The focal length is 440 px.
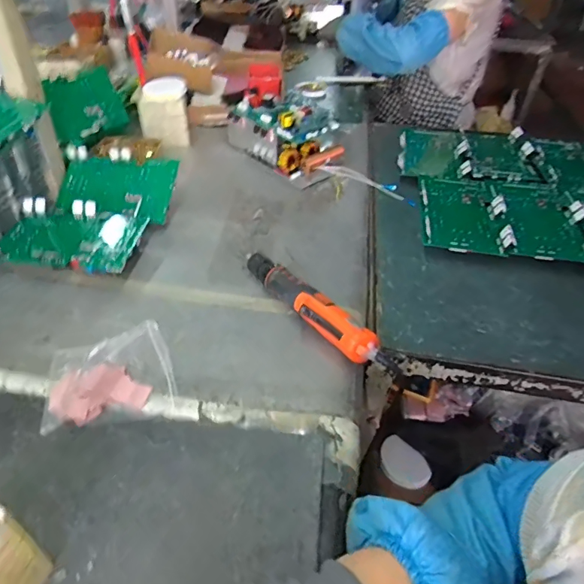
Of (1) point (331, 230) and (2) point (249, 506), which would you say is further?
(1) point (331, 230)

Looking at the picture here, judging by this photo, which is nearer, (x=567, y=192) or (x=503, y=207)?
(x=503, y=207)

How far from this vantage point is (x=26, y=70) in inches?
26.23

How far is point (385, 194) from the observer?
3.052 ft

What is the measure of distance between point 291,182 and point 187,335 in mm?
478

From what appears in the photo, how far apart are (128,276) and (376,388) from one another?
414 millimetres

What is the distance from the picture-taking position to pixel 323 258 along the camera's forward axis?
0.734 meters

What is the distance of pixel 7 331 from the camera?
570mm

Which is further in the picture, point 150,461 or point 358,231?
point 358,231

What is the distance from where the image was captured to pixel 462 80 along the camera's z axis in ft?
5.625

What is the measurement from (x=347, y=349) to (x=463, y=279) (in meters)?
0.280

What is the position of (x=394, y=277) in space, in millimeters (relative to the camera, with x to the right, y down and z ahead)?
(160, -25, 703)

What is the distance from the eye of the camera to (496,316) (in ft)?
2.147

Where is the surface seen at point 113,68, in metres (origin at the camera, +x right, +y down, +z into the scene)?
(-0.572, -0.714, 1.298)

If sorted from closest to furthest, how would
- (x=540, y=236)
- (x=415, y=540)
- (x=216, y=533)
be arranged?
(x=415, y=540)
(x=216, y=533)
(x=540, y=236)

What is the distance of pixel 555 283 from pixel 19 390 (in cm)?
77.8

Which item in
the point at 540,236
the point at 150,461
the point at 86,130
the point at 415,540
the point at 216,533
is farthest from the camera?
the point at 86,130

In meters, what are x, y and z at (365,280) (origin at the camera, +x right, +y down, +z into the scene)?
(0.116, -0.020, 0.705)

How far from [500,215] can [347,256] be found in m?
0.316

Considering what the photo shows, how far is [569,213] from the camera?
829mm

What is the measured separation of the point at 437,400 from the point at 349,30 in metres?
1.139

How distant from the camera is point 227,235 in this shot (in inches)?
29.72

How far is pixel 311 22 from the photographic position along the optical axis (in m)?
2.327
